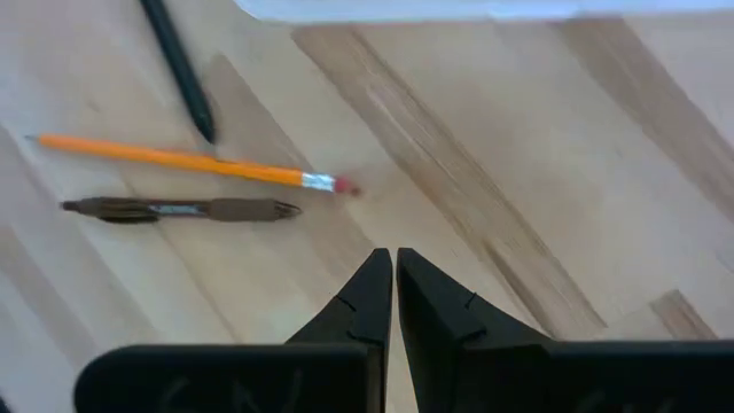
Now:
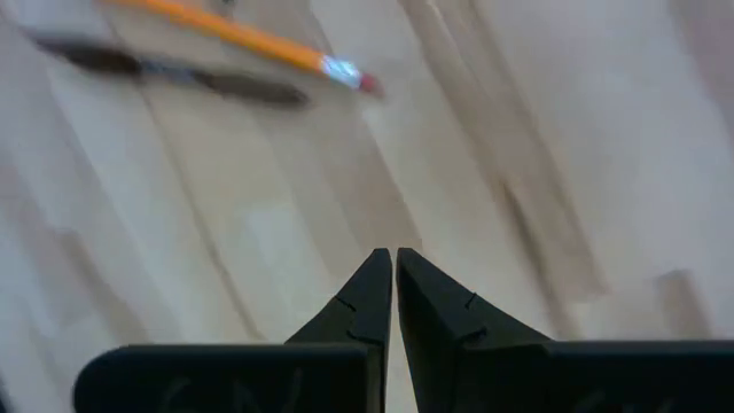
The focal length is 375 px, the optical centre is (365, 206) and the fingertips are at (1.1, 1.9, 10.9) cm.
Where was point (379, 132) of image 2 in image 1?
[363, 223]
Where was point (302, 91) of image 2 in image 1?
[284, 201]
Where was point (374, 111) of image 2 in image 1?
[354, 206]
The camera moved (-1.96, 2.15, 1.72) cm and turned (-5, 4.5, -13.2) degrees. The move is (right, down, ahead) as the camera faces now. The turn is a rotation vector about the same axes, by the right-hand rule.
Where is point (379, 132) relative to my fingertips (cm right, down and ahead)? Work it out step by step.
Same point in image 1: (363, 223)
Lens distortion: small
Corrected for the turn = (363, 223) rotated by (5, -4.5, 13.2) degrees = (334, 186)
Disparity in y = 186 − 132 = 54 px
Pixels from centre = 186 − 206 = -20 px
Depth = (focal length × move down − pixels from centre × move ahead) ÷ disparity = (375 × 2.15 − (-20) × 1.72) ÷ 54 = (806.25 − (-34.4)) ÷ 54 = 840.65 ÷ 54 = 15.6 cm
Right of the camera = (x − centre x) × depth ÷ focal length = (379 − 365) × 15.6 ÷ 375 = 0.6 cm
Down from the camera = (y − centre y) × depth ÷ focal length = (132 − 206) × 15.6 ÷ 375 = -3.1 cm
Offset = (right, down, depth) − fingertips = (0.6, -3.1, 15.6) − (1.1, 1.9, 10.9) = (-0.5, -5.0, 4.7) cm
Between the fingers? no
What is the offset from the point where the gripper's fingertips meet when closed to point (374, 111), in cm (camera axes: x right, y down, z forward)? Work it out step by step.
Same point in image 1: (354, 206)
Lens distortion: small
Corrected for the turn = (354, 206) rotated by (5, -4.5, 13.2) degrees = (329, 167)
Disparity in y = 167 − 111 = 56 px
Pixels from centre = 167 − 206 = -39 px
Depth = (focal length × move down − pixels from centre × move ahead) ÷ disparity = (375 × 2.15 − (-39) × 1.72) ÷ 56 = (806.25 − (-67.08)) ÷ 56 = 873.33 ÷ 56 = 15.6 cm
Right of the camera = (x − centre x) × depth ÷ focal length = (374 − 365) × 15.6 ÷ 375 = 0.4 cm
Down from the camera = (y − centre y) × depth ÷ focal length = (111 − 206) × 15.6 ÷ 375 = -4.0 cm
Offset = (right, down, depth) − fingertips = (0.4, -4.0, 15.6) − (1.1, 1.9, 10.9) = (-0.7, -5.9, 4.7) cm
Between the fingers? no
